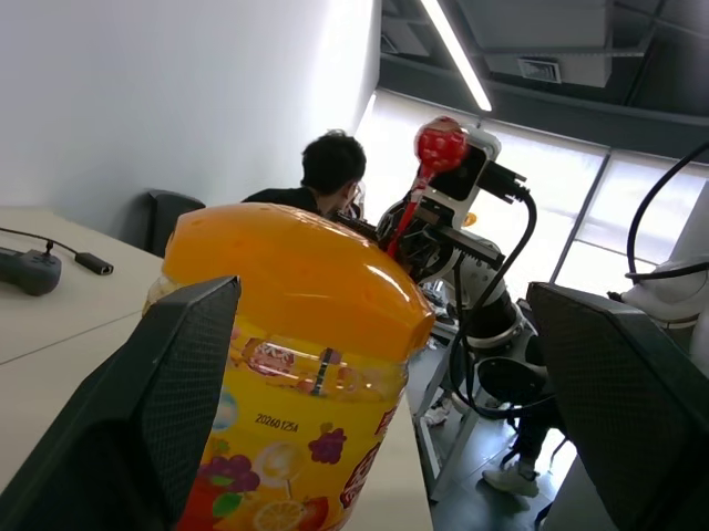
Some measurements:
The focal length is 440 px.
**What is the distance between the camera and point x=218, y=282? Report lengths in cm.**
It's about 9.4 cm away.

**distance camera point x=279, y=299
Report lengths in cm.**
17.1 cm, roughly.

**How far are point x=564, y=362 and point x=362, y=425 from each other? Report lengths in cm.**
My estimate is 12.2 cm.

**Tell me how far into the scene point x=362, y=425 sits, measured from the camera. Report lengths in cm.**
About 19.1 cm from the camera.

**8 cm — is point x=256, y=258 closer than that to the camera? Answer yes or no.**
No

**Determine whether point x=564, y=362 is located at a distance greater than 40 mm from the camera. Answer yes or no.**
Yes

